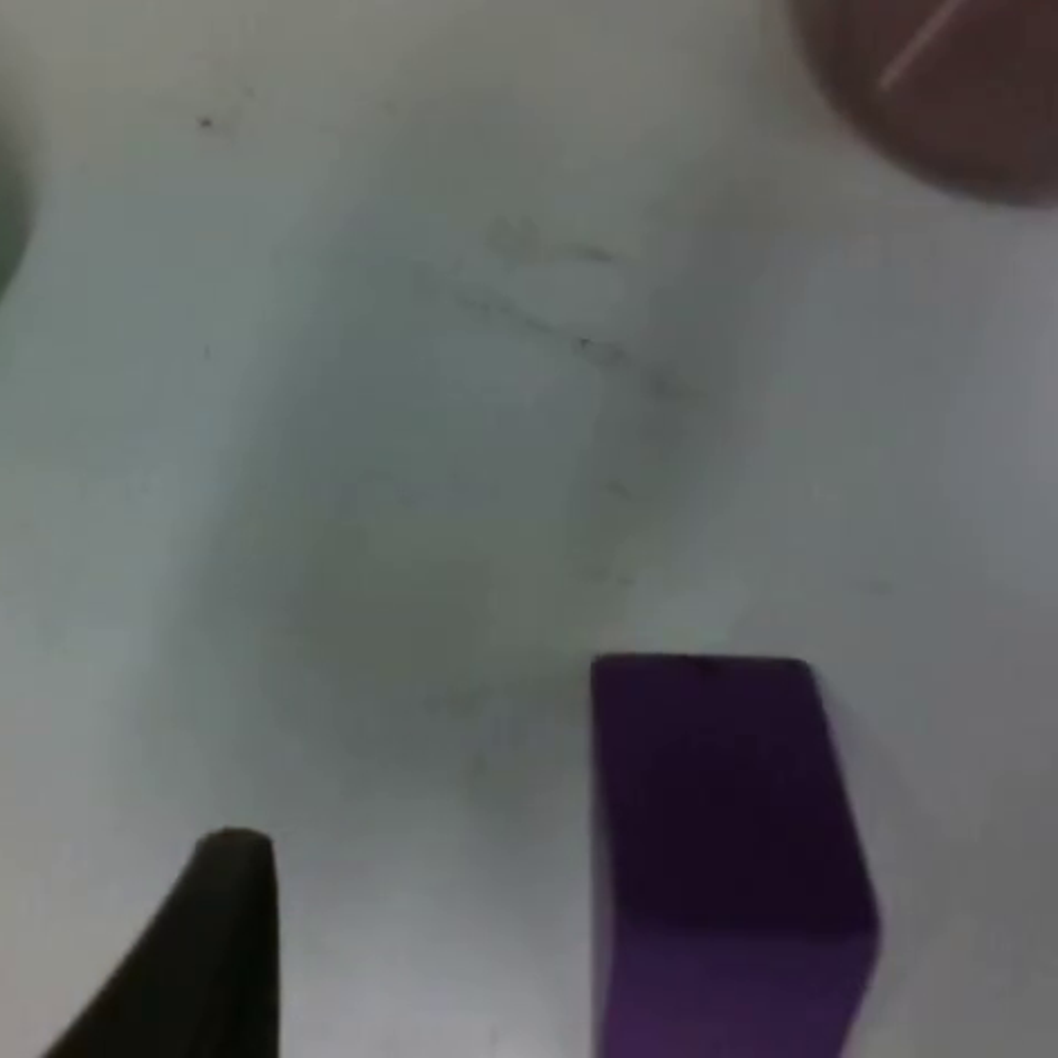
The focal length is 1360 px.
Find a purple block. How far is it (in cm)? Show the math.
Pixel: (735, 883)
Endpoints: (608, 859), (862, 854)
Apparent span = sqrt((862 - 608)**2 + (859 - 854)**2) = 254 px
Actual span ~ 2.9 cm
Distance = focal length * actual span / apparent span = 1360 * 2.9 / 254 = 15.5 cm
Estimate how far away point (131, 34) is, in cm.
20.2
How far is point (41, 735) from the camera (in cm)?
18.8
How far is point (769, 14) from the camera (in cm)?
19.7
